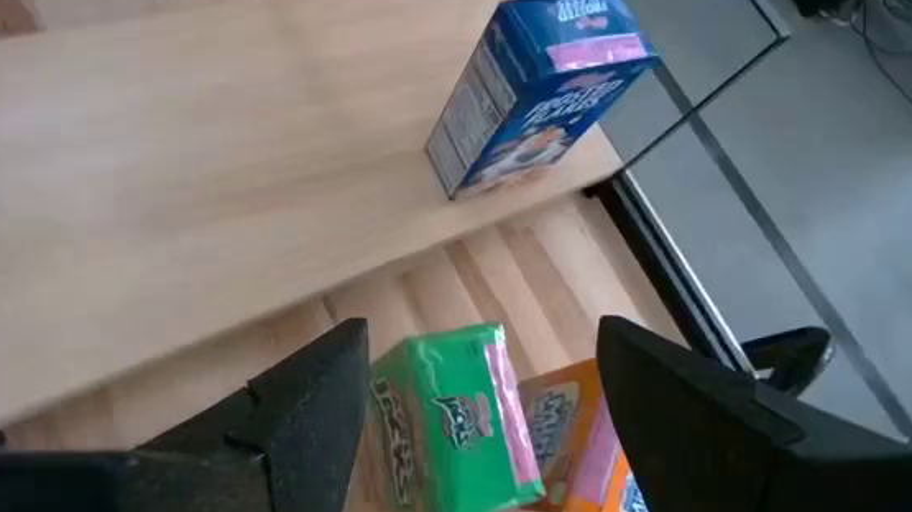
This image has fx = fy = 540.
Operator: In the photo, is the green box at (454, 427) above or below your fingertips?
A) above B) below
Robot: B)
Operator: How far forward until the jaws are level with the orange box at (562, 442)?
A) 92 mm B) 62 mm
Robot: A)
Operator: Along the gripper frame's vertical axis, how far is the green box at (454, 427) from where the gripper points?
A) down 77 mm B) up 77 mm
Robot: A)
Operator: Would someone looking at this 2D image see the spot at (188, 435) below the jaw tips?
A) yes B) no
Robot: A)
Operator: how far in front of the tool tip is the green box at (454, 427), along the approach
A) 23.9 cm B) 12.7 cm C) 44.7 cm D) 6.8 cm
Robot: D)
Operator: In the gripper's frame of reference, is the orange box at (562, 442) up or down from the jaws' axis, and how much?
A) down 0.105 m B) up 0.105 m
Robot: A)
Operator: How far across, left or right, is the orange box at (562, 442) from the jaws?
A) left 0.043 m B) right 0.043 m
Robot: B)
